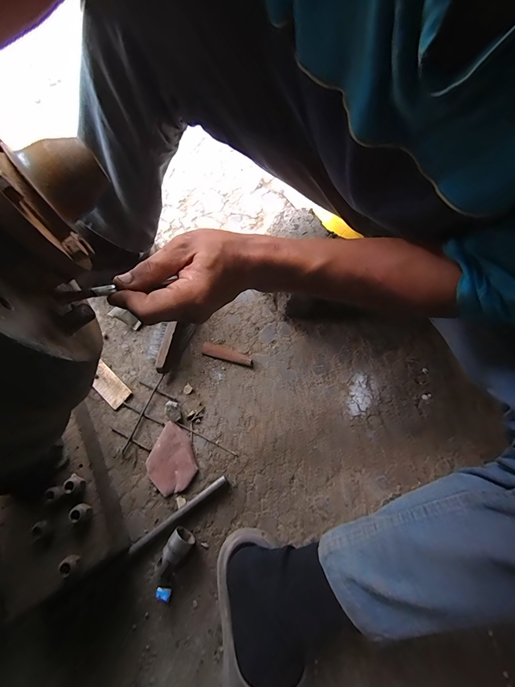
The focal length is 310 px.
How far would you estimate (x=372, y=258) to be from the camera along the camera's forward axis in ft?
0.96

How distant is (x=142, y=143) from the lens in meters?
0.39

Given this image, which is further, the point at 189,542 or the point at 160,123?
the point at 189,542

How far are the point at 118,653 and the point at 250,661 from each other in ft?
0.74

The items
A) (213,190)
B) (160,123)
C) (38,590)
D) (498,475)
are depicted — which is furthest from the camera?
(213,190)

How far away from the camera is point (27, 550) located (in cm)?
43.6

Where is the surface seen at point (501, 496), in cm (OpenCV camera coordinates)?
(22.2, 13.9, 28.1)

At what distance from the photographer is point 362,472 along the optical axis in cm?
49.9

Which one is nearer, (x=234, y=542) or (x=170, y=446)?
(x=234, y=542)

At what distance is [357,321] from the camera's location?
1.920 feet

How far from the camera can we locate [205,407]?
560 millimetres

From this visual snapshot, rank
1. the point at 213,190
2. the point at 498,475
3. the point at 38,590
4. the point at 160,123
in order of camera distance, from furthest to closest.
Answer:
the point at 213,190, the point at 38,590, the point at 160,123, the point at 498,475

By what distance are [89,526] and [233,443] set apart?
23.8 centimetres

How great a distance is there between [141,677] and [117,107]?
732mm

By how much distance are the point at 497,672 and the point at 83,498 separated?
59.8 centimetres

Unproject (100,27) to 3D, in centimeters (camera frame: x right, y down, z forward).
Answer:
(-15.1, -30.3, 29.5)

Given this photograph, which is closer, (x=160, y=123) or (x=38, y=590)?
(x=160, y=123)

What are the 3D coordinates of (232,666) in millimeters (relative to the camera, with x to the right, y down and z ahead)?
(-29, 386, 367)

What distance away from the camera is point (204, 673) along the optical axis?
16.30 inches

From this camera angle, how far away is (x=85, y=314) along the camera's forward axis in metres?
0.22

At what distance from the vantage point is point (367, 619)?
0.31 meters

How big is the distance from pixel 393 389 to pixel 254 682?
1.396 ft

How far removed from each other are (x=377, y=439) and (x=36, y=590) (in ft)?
1.78
